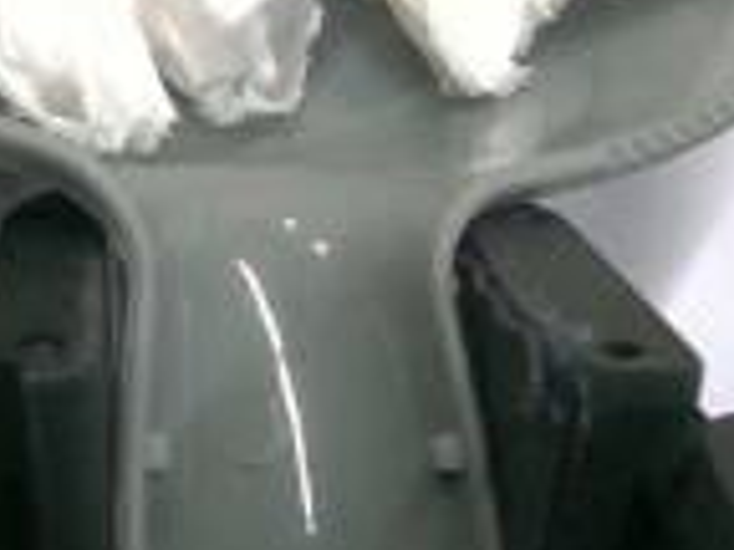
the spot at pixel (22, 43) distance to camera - 10.8cm.
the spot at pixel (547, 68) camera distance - 13.2cm.
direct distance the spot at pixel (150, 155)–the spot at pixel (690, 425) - 6.1cm.
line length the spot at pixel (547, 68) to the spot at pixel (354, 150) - 2.6cm.
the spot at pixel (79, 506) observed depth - 7.8cm.
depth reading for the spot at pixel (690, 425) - 8.4cm.
